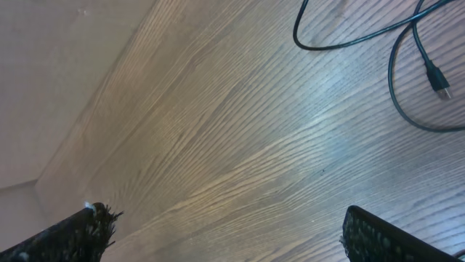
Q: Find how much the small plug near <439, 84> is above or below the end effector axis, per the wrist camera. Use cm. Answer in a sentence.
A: You need 0.6 cm up.
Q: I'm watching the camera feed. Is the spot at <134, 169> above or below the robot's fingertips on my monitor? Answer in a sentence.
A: In the picture, the spot at <134, 169> is above the robot's fingertips.
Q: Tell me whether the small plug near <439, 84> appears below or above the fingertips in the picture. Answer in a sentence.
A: The small plug near <439, 84> appears above the fingertips in the picture.
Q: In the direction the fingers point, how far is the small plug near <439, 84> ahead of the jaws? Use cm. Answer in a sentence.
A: The small plug near <439, 84> is 20.4 cm ahead.
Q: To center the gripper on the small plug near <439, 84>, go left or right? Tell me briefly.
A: Looks like right.
